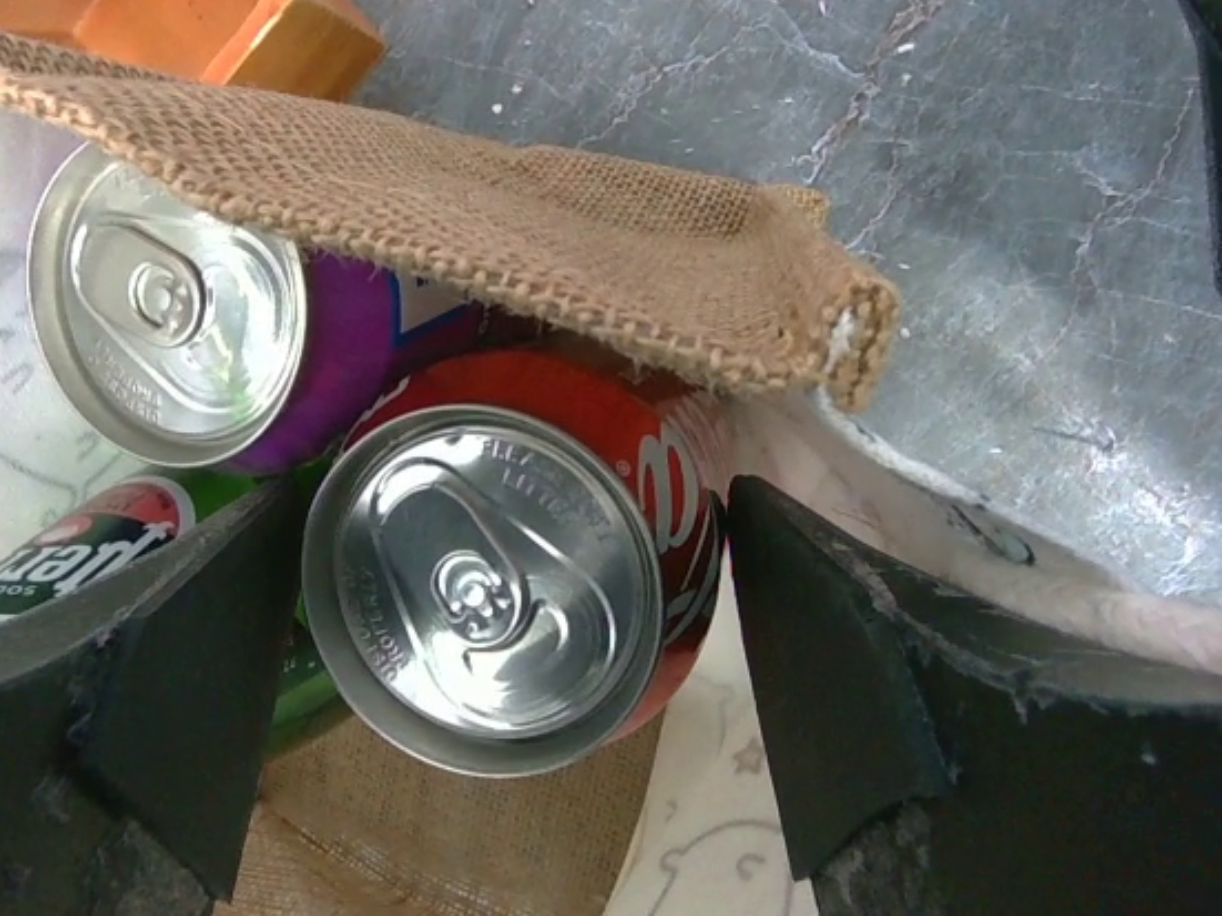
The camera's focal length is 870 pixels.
| width across the red can at [515, 533] (mm) | 59 |
| deeper of the red can at [515, 533] and the purple can at [209, 344] | purple can |
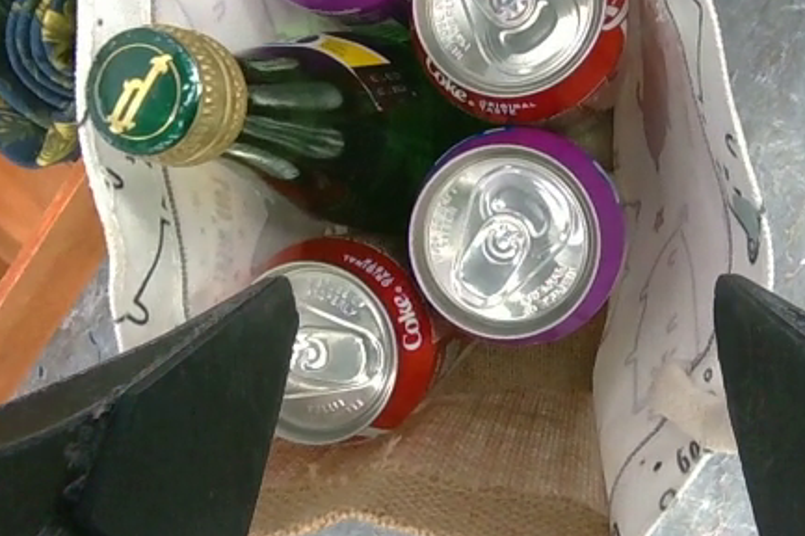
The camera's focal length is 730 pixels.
| width across the purple can at [519, 218] (mm) | 60 |
